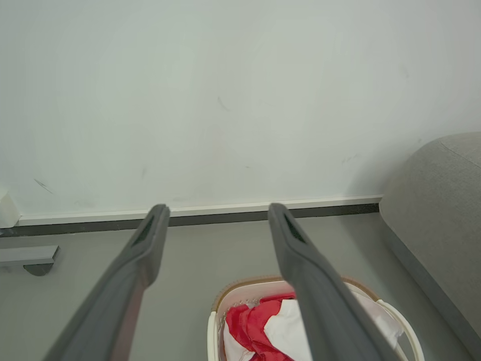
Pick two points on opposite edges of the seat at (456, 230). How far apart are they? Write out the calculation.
Real span ≈ 40.8 cm
Edge pixels: (456, 135), (456, 334)
Apparent span = 334 - 135 = 199 px
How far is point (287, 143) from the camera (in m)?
0.635
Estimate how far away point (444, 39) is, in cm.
50.8
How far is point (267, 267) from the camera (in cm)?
64.5
